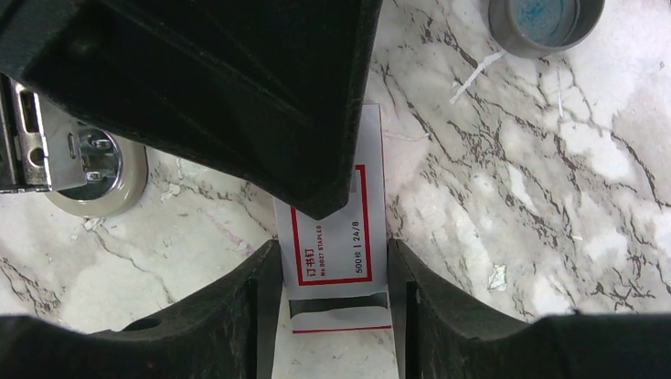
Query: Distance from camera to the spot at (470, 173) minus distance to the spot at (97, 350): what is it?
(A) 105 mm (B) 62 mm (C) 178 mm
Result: (A)
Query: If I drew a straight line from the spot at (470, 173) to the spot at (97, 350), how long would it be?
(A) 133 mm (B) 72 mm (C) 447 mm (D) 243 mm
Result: (A)
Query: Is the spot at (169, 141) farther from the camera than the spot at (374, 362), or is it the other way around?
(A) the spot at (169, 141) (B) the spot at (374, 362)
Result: (B)
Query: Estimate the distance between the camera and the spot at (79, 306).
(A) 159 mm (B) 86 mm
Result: (A)
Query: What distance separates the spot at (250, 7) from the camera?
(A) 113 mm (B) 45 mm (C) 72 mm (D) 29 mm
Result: (C)
